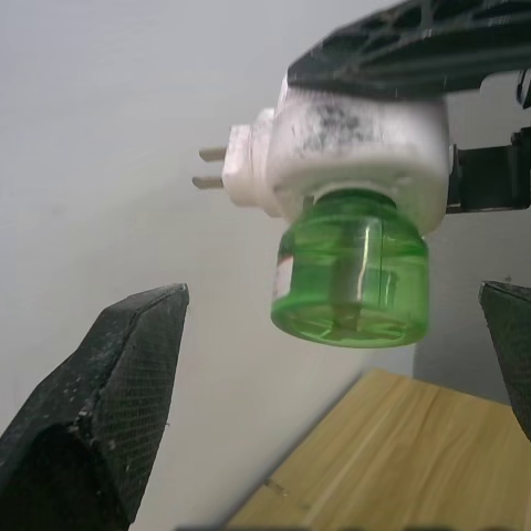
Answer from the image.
Q1. Let's figure out how wide the translucent green liquid bottle is. Roughly is fine.
A1. 4cm, roughly.

Q2. What's the range from the camera to the translucent green liquid bottle? Roughly is fine.
A2. About 10cm from the camera.

